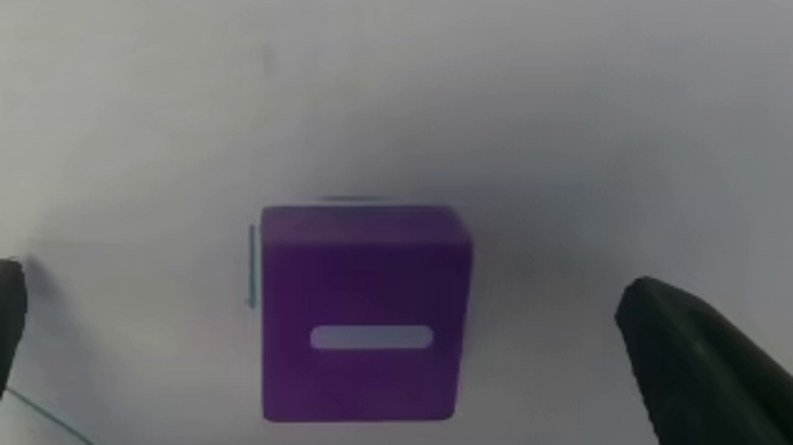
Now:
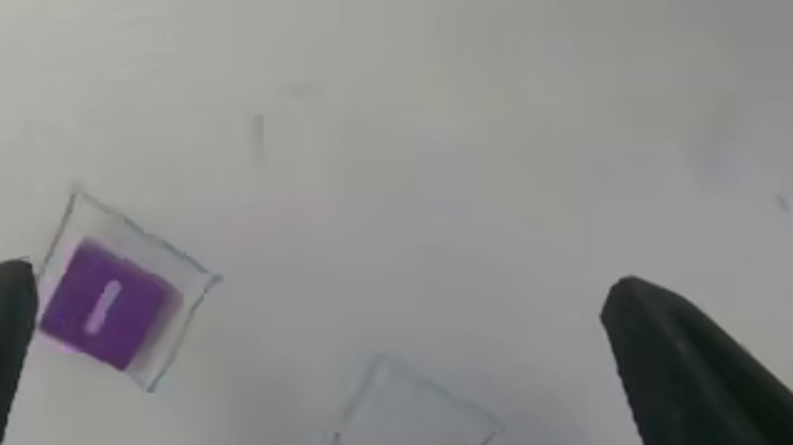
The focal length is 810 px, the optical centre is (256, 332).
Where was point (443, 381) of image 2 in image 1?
out of view
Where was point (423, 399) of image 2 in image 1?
out of view
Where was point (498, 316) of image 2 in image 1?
out of view
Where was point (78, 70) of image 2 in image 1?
out of view
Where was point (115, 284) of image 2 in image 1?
out of view
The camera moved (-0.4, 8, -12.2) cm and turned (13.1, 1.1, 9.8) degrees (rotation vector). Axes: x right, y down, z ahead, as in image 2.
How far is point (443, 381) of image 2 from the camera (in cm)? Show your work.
Match in image 1: out of view, so can't triangulate
Depth: about 27.4 cm
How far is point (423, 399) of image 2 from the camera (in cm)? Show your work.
Match in image 1: out of view, so can't triangulate
Depth: about 27.5 cm
